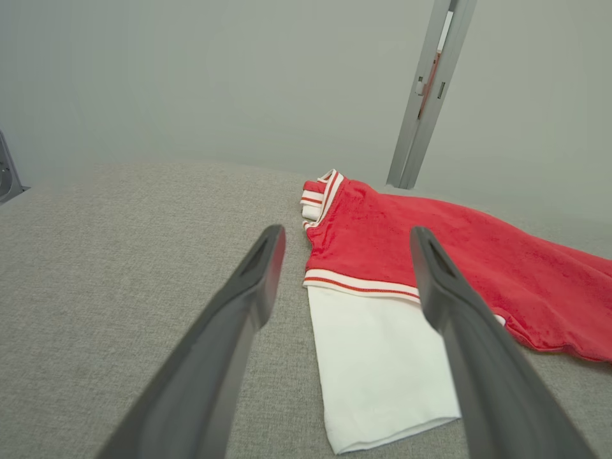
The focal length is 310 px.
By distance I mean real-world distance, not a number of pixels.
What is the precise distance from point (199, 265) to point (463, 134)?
67.0cm

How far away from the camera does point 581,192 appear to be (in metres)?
0.74

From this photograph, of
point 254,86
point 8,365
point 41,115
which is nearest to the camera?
point 8,365

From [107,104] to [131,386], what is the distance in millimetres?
746

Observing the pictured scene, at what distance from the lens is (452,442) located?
17.9 cm

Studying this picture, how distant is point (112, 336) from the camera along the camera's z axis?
21.6 centimetres

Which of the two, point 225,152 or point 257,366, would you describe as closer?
point 257,366

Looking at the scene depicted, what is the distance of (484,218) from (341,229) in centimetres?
15.7

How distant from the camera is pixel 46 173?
2.770 ft

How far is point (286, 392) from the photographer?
7.70 inches

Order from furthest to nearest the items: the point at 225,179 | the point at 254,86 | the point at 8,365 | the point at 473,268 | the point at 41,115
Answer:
the point at 41,115 > the point at 254,86 > the point at 225,179 > the point at 473,268 > the point at 8,365

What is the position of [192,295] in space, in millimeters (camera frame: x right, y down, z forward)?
(-86, 50, 247)

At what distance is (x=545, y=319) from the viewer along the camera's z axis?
0.777 feet

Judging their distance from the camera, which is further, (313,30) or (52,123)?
(52,123)

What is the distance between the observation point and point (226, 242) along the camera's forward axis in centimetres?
30.0

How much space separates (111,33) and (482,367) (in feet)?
2.78

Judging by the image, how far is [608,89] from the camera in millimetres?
597

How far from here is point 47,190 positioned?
37.0cm

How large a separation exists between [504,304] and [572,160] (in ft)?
2.31

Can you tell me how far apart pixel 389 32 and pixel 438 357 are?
0.62 metres

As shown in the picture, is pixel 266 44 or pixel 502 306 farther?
pixel 266 44

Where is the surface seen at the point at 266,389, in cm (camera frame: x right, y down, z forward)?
(-2.4, 9.8, 19.6)

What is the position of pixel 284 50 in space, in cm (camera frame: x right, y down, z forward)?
(-4.6, -37.0, 63.3)
